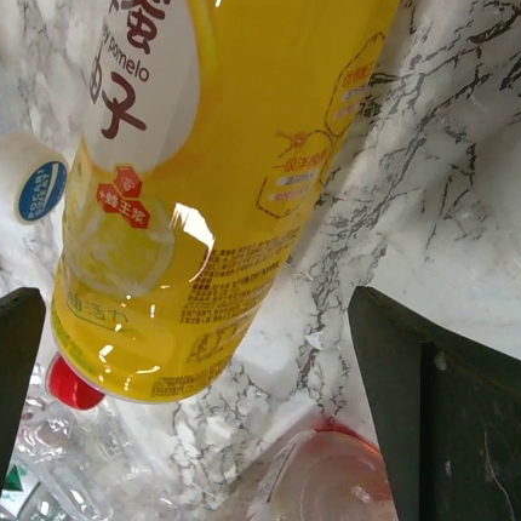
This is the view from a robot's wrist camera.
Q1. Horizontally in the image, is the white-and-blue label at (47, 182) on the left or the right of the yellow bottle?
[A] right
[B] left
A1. [B]

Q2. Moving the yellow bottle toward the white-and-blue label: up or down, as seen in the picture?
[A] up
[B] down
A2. [B]

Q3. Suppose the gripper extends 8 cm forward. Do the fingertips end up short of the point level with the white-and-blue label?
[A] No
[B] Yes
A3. [A]

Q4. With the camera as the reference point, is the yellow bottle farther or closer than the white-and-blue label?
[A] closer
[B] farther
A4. [A]

